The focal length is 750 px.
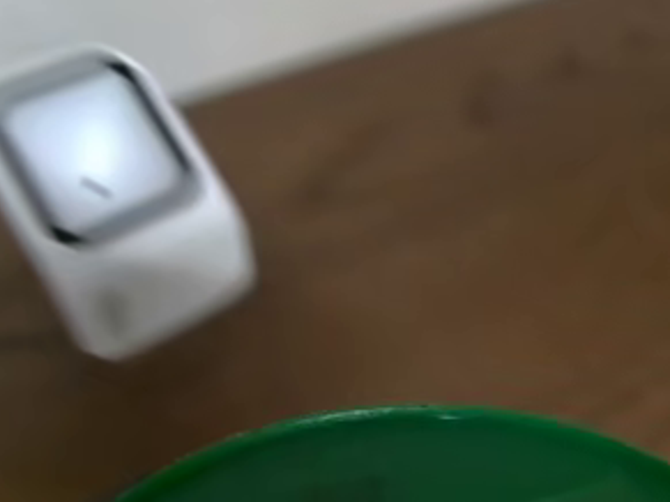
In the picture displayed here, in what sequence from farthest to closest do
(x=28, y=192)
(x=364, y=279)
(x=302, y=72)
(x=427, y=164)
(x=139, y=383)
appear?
(x=302, y=72), (x=427, y=164), (x=364, y=279), (x=139, y=383), (x=28, y=192)

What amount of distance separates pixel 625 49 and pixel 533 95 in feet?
0.333

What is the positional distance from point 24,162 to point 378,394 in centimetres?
19.5

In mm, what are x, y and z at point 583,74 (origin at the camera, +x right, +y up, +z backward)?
(181, 128, -527)

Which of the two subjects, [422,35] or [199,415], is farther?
[422,35]

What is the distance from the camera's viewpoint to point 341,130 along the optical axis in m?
0.477

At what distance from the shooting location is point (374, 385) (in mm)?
377

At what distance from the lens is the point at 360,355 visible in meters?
0.386

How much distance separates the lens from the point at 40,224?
33.6 centimetres

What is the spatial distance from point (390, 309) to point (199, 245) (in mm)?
111

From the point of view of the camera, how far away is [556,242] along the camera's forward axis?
436 mm

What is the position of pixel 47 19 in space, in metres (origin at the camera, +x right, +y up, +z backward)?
(-0.143, 0.116, -0.392)

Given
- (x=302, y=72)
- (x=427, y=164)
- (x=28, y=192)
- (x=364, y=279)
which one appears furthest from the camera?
(x=302, y=72)

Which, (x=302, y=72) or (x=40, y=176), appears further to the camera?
(x=302, y=72)

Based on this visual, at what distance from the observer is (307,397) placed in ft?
1.217

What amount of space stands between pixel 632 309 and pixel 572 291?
3.6 cm

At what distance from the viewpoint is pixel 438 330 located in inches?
15.62

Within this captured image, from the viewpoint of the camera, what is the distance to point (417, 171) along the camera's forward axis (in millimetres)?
462

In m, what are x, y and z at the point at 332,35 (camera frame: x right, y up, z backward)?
(0.000, 0.142, -0.496)

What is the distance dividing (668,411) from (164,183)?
0.915 feet

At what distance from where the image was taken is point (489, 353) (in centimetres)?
39.1

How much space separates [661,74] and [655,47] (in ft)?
0.108

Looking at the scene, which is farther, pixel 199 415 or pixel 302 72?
pixel 302 72
